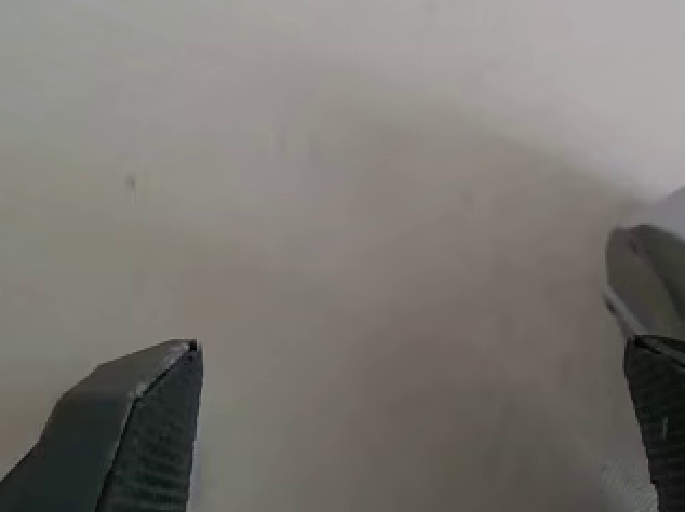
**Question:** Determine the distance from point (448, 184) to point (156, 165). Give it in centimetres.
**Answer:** Just about 5.0 centimetres.

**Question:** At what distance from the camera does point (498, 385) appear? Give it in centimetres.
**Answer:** Somewhere near 11.9 centimetres.

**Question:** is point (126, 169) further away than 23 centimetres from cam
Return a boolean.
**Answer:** false

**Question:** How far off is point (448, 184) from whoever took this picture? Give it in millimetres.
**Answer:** Close to 146 millimetres.

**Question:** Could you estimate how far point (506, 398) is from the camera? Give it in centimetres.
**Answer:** Somewhere near 11.8 centimetres.

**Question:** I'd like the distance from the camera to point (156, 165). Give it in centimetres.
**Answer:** Roughly 12.7 centimetres.

